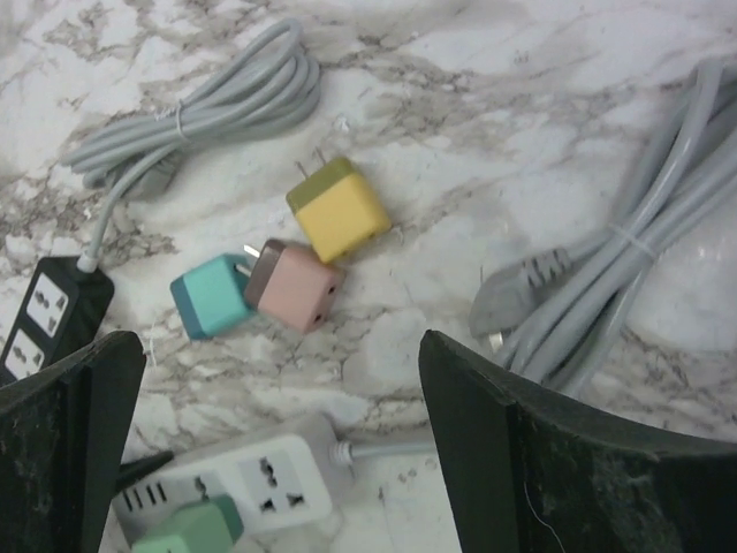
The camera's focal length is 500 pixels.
> For the teal plug at (209, 287) to reach the yellow plug at (334, 204), which vertical direction in the image does it need to move?
up
> The yellow plug at (334, 204) is fixed in place; which horizontal direction should the teal plug at (209, 287) be shifted to reach it?
right
> Is the yellow plug at (334, 204) too wide to fit between the fingers when they open to 10 cm?
no
